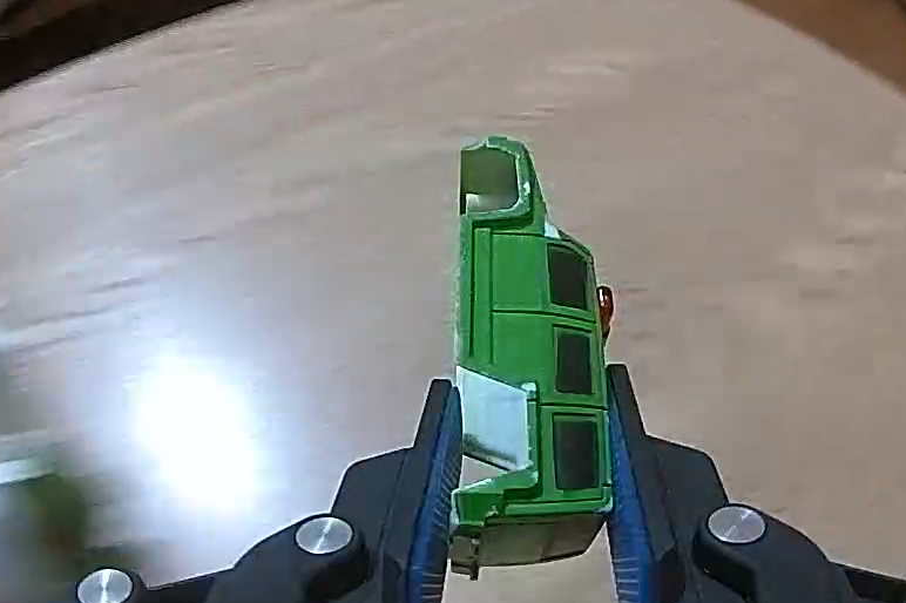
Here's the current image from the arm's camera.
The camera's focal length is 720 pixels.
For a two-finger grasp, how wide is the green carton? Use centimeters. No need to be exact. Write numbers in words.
two centimetres

